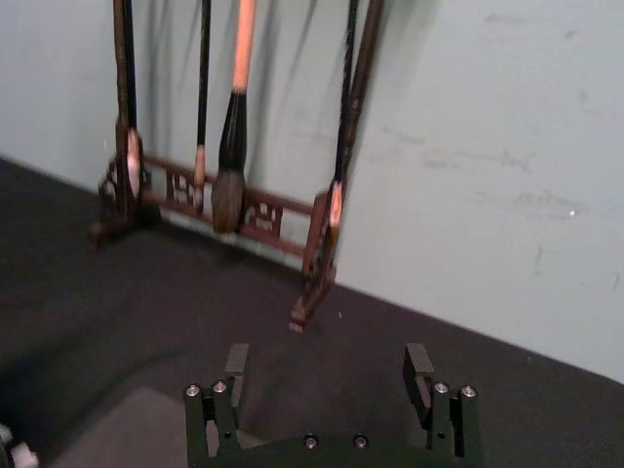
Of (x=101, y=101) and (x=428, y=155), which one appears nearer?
(x=428, y=155)

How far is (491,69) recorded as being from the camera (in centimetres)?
31.1

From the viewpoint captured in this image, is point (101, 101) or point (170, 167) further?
point (101, 101)

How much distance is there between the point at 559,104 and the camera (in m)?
0.300

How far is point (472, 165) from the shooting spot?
1.124 ft

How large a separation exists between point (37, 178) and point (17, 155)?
10.4 cm

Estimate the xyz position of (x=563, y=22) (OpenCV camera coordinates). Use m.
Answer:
(0.188, -0.157, 0.282)

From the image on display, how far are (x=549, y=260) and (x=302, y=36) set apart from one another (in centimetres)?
30.9

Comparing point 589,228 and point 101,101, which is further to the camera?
point 101,101

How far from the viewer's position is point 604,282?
332 mm

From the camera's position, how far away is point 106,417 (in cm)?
25.6

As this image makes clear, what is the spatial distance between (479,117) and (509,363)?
0.230m

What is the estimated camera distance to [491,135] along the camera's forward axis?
1.074 ft

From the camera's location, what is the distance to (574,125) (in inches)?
11.85

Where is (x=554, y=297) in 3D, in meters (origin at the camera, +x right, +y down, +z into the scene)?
(0.227, 0.059, 0.354)

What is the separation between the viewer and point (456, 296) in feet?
1.288

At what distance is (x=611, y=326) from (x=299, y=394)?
0.940 feet

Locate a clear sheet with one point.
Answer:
[328,363]
